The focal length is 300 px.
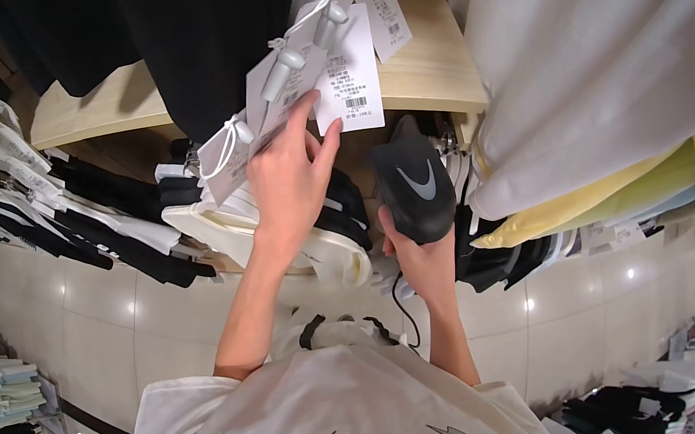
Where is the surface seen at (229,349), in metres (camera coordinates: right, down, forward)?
(-0.153, 0.178, 0.344)

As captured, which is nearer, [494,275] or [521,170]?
[521,170]

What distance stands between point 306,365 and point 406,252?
0.204m

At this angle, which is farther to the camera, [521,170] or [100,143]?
[100,143]

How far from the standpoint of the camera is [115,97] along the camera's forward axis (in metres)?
0.301

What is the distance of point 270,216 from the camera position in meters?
0.294

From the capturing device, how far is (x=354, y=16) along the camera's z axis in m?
0.236

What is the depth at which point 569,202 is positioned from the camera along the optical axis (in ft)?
0.587

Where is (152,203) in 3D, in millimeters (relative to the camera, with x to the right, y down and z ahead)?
(-522, -30, 675)

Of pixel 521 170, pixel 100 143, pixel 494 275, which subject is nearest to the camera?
pixel 521 170

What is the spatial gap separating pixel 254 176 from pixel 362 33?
0.584 feet

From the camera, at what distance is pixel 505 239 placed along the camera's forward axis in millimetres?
298

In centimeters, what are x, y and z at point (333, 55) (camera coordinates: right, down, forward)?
(-1.2, -16.1, 26.8)

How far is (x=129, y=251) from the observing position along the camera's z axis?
0.654 m

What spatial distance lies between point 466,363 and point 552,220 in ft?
0.842

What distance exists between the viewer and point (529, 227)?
246 mm

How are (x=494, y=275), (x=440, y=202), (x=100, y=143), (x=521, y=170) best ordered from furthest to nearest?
(x=100, y=143) → (x=494, y=275) → (x=440, y=202) → (x=521, y=170)

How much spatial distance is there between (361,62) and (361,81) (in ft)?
0.069

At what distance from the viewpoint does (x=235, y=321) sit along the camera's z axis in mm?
339

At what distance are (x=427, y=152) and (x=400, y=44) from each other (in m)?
0.157

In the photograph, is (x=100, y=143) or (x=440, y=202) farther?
(x=100, y=143)

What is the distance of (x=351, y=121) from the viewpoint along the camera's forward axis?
0.317 m

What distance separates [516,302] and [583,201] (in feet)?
5.280
